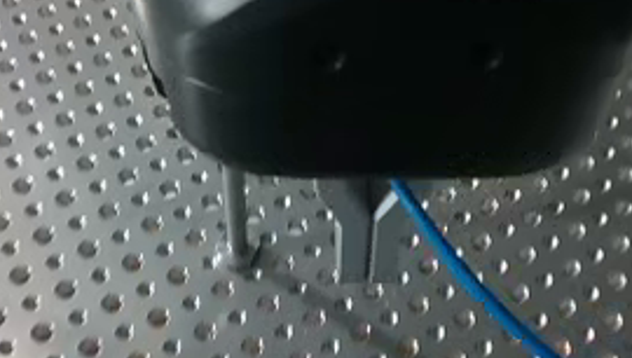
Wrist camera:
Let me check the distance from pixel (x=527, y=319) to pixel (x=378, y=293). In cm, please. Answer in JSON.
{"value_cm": 6.4}
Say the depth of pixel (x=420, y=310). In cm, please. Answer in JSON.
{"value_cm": 29.5}
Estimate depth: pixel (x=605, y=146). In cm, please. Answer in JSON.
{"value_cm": 35.1}
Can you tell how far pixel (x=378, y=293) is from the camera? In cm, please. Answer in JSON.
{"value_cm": 29.8}
